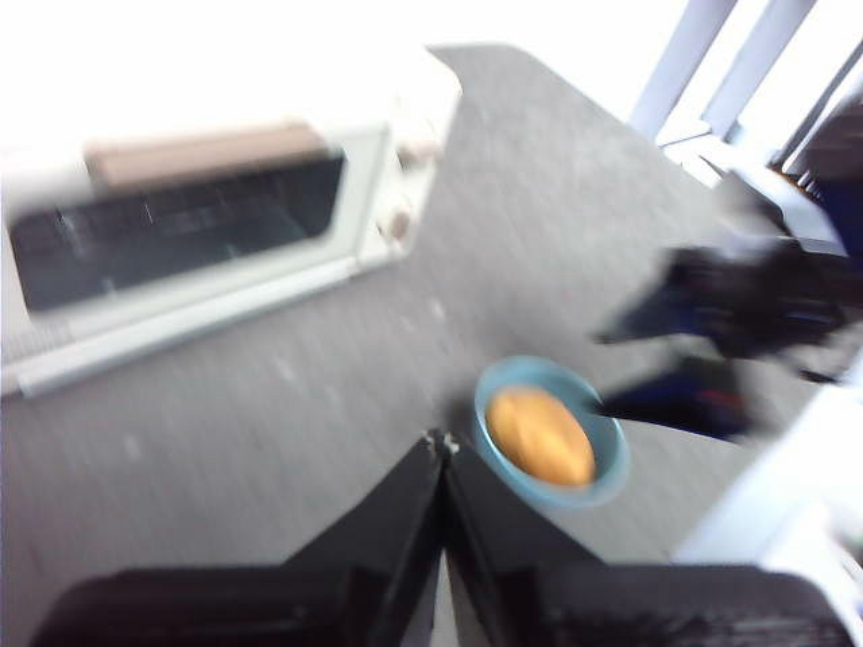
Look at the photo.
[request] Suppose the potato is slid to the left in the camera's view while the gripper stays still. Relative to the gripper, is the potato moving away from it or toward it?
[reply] Toward it.
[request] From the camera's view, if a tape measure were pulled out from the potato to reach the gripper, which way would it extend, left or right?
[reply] Left.
